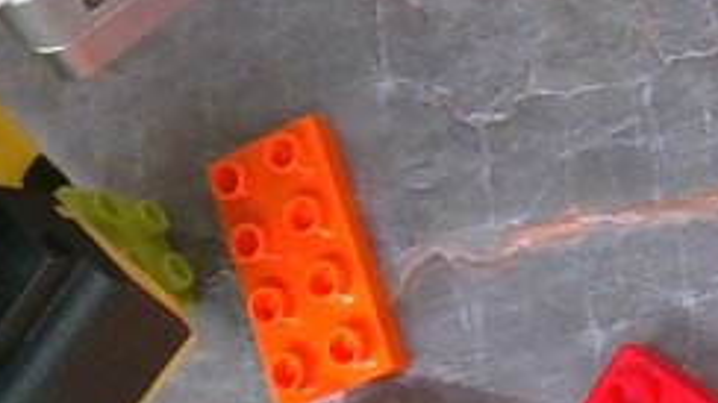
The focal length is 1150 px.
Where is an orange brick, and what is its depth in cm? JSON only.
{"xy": [283, 192], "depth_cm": 26.9}
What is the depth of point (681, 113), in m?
0.243
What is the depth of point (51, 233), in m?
0.198
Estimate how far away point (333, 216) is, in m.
0.264
